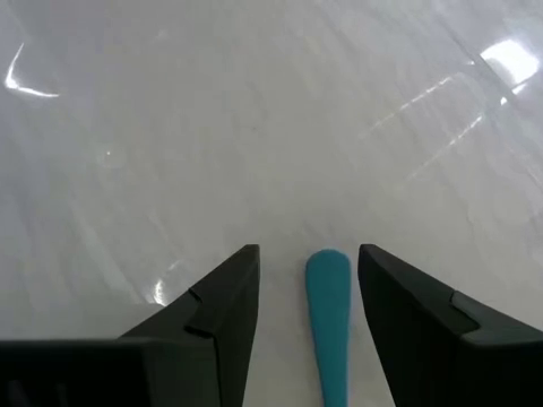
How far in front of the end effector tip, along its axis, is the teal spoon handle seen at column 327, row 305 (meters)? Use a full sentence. In the gripper's forward direction, the gap from the tips to the teal spoon handle seen at column 327, row 305 measures 0.020 m.
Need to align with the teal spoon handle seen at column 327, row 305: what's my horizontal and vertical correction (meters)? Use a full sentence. The in-plane displacement between the gripper axis and the teal spoon handle seen at column 327, row 305 amounts to 0.006 m right and 0.030 m down.
